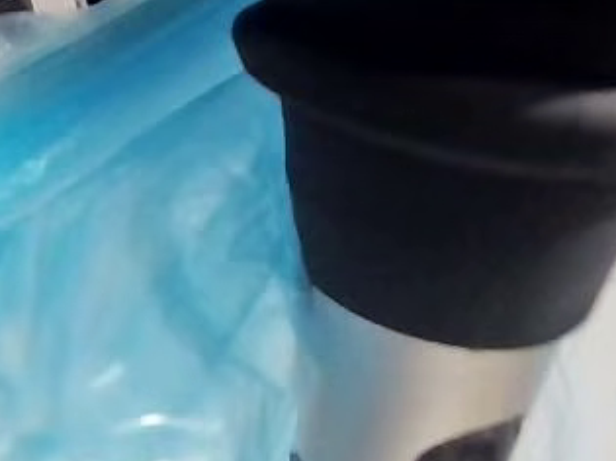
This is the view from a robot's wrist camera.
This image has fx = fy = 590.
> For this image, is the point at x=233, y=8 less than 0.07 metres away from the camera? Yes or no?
No
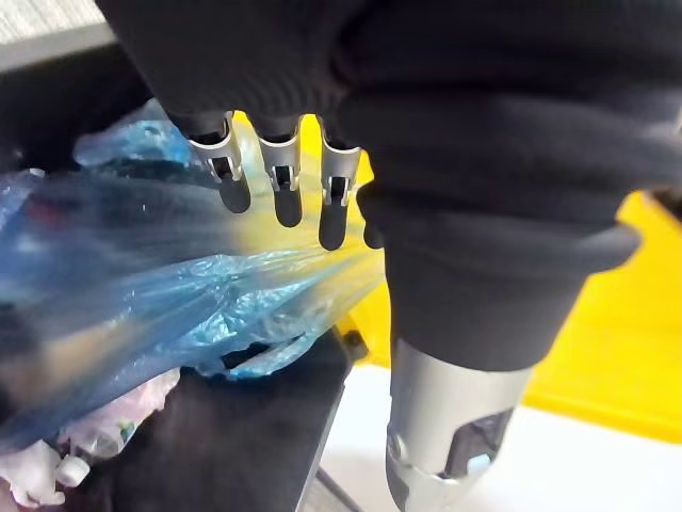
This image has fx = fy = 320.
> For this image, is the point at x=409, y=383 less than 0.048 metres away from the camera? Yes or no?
No
